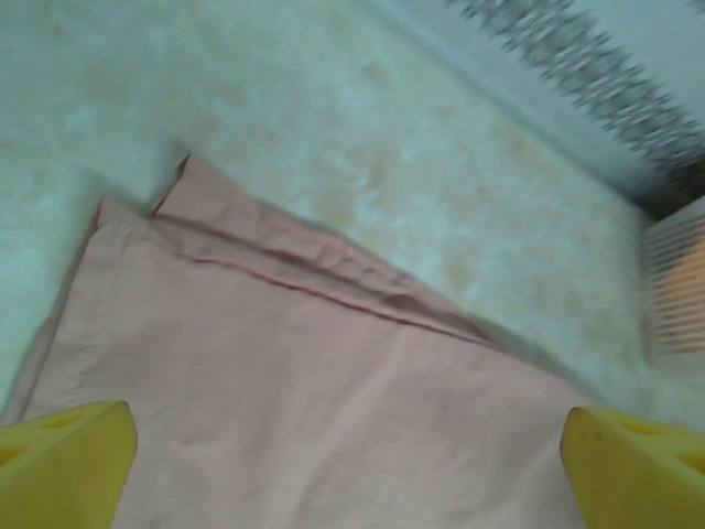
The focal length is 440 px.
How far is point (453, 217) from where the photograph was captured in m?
0.406

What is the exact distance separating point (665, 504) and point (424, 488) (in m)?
0.265

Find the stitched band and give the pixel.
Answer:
(321, 281)

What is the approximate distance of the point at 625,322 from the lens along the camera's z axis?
0.522 m

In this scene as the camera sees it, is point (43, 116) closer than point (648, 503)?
No

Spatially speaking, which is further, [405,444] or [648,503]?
[405,444]

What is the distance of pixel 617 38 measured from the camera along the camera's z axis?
0.421 metres

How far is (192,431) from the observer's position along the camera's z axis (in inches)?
9.87

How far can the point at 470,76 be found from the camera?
0.476m

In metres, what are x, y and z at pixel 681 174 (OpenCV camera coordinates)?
(0.454, -0.126, 0.579)

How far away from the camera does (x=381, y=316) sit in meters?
0.304

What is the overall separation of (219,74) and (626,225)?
1.784ft

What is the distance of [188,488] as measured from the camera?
24.4 centimetres

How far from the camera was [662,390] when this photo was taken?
53.3cm

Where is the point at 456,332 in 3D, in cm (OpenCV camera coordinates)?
(8.5, 4.9, 32.9)

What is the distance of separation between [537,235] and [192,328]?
371 millimetres

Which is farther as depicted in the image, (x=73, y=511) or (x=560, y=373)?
(x=560, y=373)

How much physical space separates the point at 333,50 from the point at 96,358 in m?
0.303
